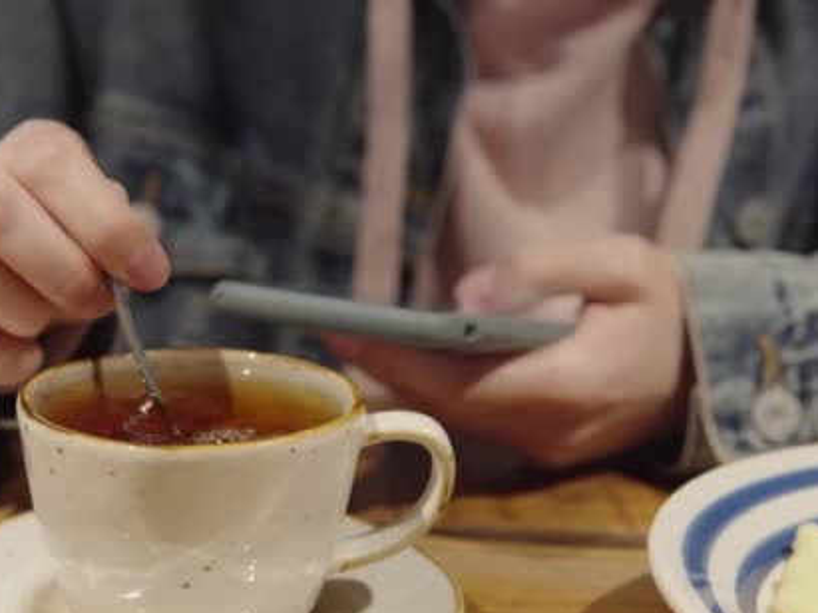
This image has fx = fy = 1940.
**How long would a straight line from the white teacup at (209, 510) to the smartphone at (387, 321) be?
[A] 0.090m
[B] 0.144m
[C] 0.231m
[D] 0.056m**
[B] 0.144m

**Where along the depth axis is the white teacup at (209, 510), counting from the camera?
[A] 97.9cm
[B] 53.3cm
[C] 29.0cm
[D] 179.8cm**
[B] 53.3cm

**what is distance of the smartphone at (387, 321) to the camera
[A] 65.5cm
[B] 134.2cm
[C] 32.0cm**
[A] 65.5cm

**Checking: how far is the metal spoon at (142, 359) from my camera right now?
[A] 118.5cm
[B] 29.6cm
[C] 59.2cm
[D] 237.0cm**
[C] 59.2cm

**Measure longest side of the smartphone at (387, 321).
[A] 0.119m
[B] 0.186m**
[A] 0.119m

